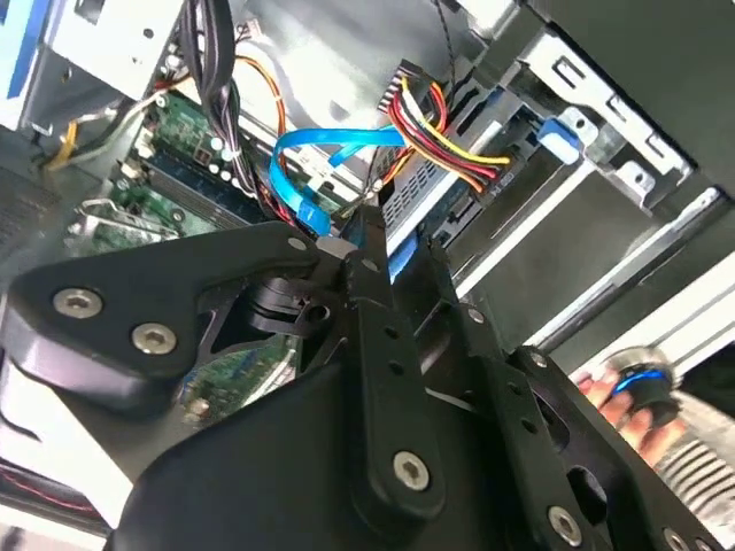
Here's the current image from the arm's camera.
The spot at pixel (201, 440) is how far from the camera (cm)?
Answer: Roughly 6.1 cm.
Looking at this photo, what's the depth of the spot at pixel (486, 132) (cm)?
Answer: Roughly 18.3 cm.
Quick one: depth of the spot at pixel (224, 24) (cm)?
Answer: Roughly 18.0 cm.
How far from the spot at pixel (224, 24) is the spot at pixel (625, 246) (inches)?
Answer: Roughly 8.0 in.
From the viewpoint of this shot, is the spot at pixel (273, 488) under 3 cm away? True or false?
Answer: False.
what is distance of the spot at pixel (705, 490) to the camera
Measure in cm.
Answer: Roughly 64.8 cm.
